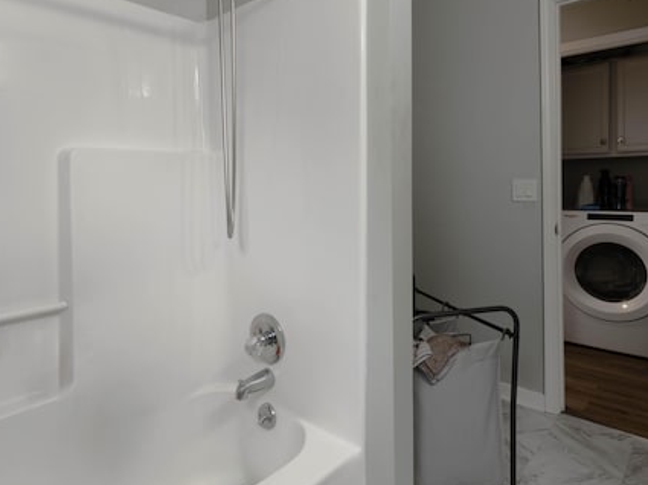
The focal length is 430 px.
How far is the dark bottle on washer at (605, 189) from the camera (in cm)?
328.5
